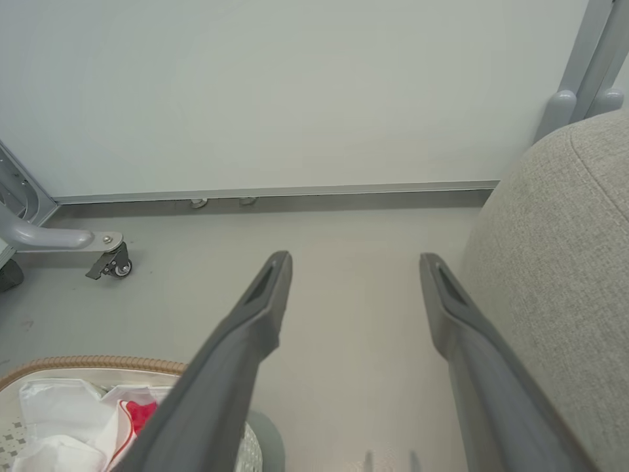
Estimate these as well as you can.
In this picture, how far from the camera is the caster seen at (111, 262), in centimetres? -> It's 58.7 cm away.
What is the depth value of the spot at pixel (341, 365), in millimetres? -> Somewhere near 442 mm.
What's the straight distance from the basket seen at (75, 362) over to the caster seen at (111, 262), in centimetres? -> It comes to 27.4 cm.
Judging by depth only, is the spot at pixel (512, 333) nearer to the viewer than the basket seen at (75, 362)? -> yes
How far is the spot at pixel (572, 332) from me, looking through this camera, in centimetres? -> Maybe 15.4 cm.
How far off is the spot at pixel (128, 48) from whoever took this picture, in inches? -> I'd estimate 18.1 in.
